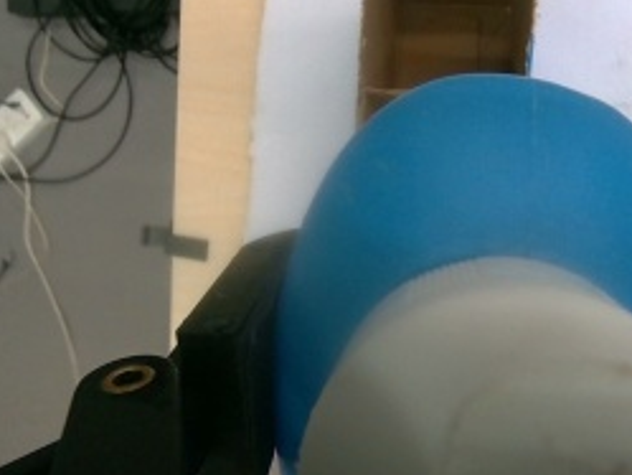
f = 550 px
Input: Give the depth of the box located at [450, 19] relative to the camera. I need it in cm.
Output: 45.9
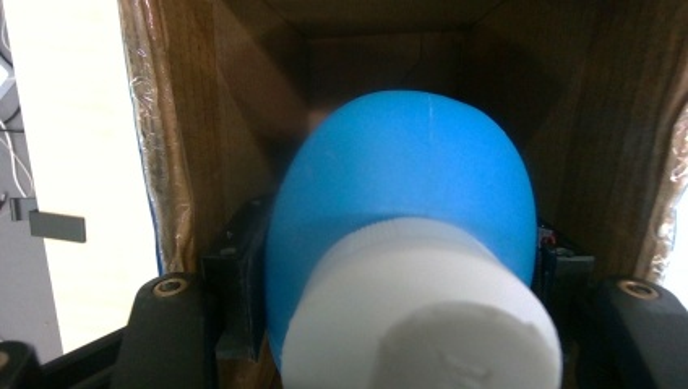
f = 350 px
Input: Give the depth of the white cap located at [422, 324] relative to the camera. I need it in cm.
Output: 4.7
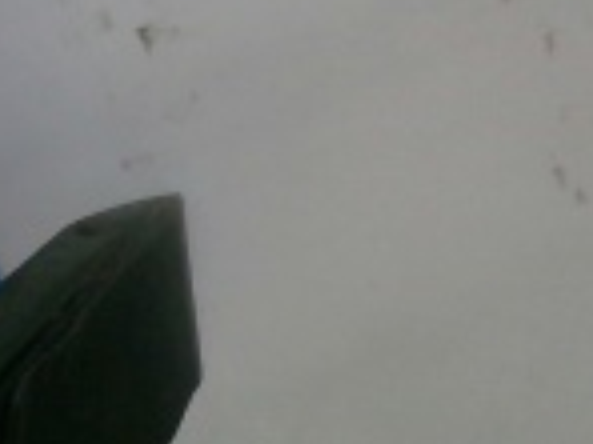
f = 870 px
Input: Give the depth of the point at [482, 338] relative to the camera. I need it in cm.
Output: 29.4
